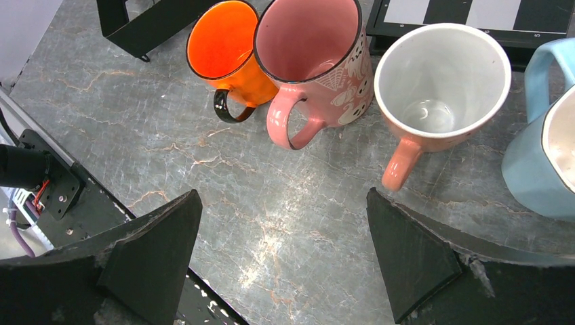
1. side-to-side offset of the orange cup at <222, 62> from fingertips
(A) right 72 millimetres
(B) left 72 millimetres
B
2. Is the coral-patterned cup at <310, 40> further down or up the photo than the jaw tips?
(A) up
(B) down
A
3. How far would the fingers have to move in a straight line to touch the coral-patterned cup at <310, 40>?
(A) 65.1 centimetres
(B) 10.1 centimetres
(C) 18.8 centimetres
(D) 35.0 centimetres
C
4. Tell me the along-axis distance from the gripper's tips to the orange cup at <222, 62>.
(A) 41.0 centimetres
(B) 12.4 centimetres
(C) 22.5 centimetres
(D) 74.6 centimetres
C
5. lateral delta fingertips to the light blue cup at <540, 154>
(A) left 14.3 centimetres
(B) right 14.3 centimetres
B
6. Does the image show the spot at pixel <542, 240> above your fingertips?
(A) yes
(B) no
B
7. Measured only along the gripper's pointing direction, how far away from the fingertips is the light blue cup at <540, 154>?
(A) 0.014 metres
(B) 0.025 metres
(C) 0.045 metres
B
